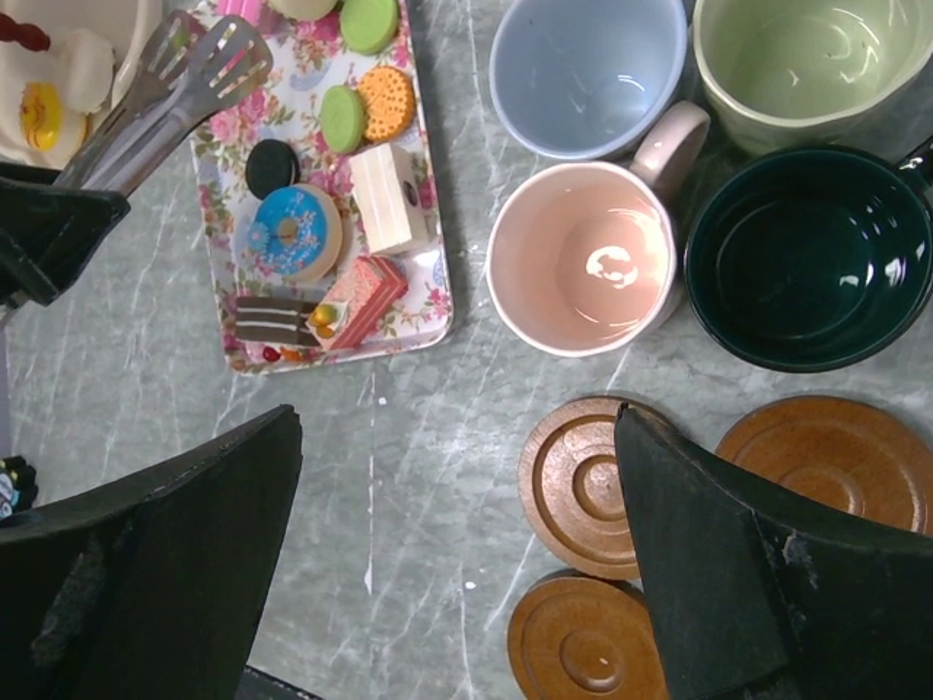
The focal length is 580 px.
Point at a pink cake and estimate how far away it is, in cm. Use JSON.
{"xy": [371, 285], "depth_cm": 37.0}
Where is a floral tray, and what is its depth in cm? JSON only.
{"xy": [312, 59], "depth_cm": 41.8}
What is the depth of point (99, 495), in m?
0.088
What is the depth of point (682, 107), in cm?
24.5
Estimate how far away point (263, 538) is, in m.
0.122
